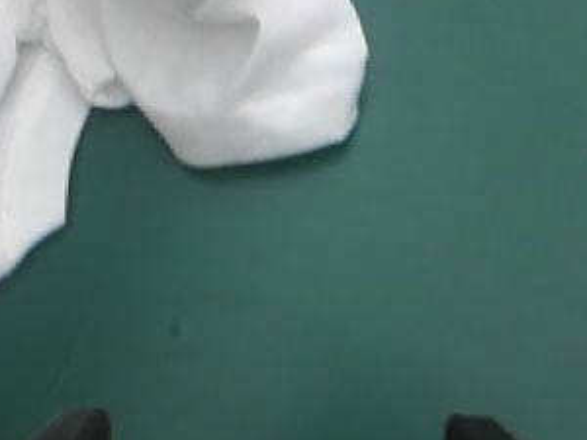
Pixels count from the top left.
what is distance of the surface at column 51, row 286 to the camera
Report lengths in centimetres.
Roughly 33.0 centimetres.
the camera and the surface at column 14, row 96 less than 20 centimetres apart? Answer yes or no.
No.
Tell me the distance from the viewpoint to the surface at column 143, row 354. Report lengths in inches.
Roughly 12.7 inches.
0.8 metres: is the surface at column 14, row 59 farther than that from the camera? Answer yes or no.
No.
